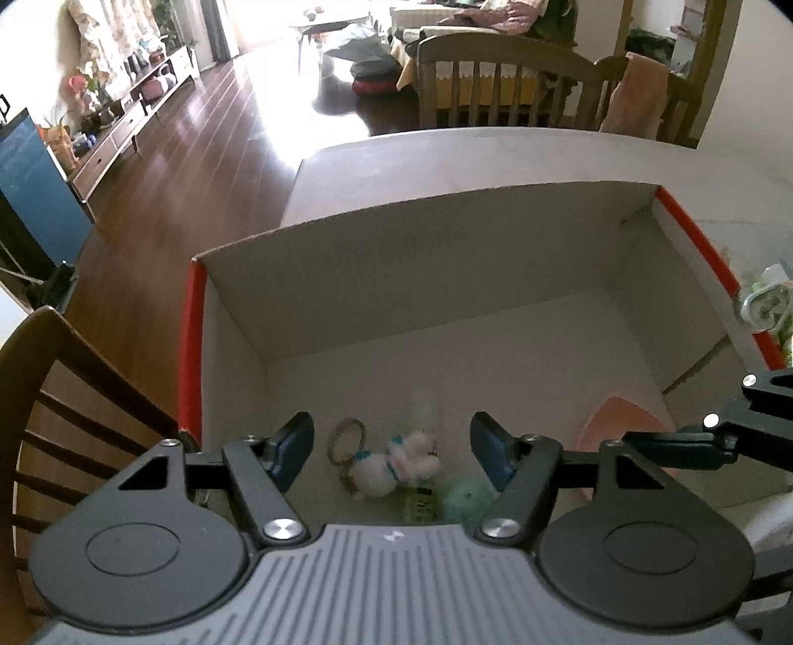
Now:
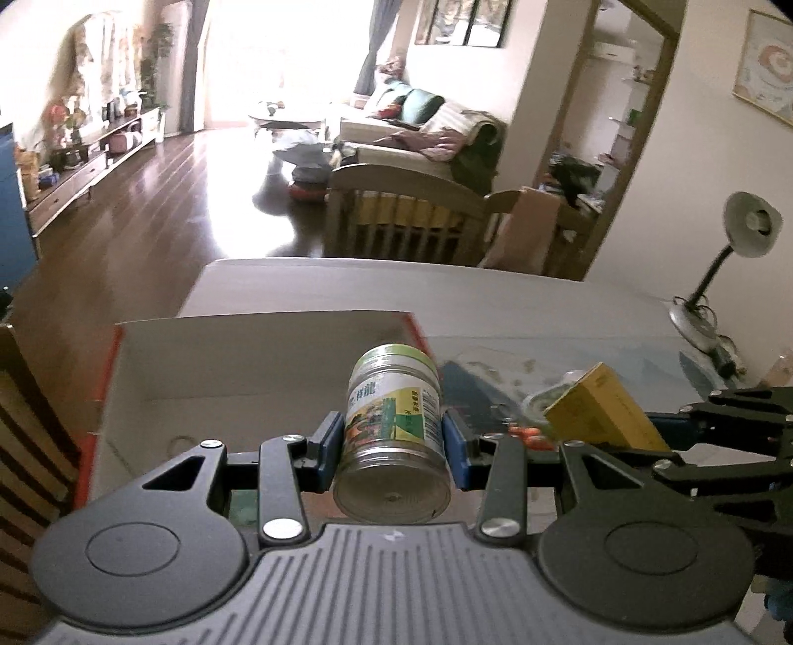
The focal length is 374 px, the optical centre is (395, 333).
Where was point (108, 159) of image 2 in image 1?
[145, 106]
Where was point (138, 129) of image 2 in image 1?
[169, 71]
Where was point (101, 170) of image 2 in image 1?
[140, 118]
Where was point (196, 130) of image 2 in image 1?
[233, 56]
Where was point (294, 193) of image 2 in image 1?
[359, 89]
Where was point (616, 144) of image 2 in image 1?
[686, 16]
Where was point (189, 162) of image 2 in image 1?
[233, 87]
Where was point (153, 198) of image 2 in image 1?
[204, 128]
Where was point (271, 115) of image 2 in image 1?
[312, 21]
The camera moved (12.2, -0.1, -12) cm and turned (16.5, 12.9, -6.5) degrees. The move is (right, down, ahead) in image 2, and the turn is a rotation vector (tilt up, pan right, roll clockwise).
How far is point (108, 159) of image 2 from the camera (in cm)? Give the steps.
Match in image 1: (145, 106)
Lens distortion: too large to triangulate
Estimated depth ≈ 217.5 cm
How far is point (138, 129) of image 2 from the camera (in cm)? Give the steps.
Match in image 1: (169, 71)
Lens distortion: too large to triangulate
Estimated depth ≈ 259.0 cm
